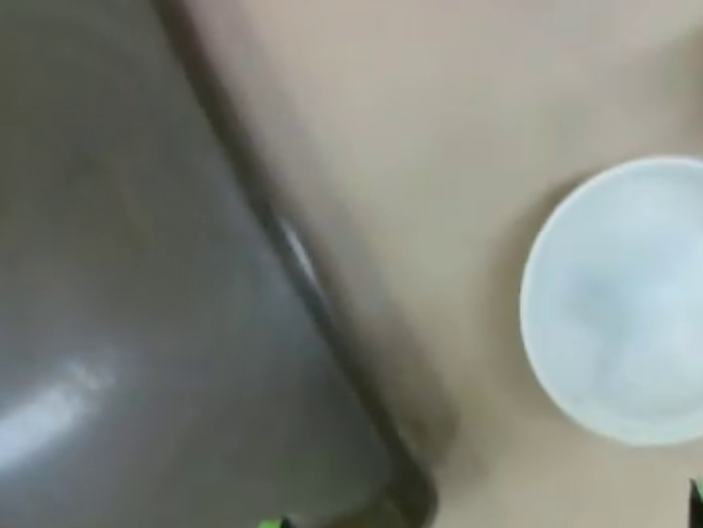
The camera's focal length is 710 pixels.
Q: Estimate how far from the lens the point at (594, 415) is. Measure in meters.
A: 0.297
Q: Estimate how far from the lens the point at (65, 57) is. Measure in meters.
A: 0.307
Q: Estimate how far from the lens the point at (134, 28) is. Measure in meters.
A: 0.308
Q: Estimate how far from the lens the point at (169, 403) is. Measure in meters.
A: 0.323
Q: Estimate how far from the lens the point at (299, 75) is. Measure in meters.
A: 0.310
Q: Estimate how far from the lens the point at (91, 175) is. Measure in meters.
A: 0.311
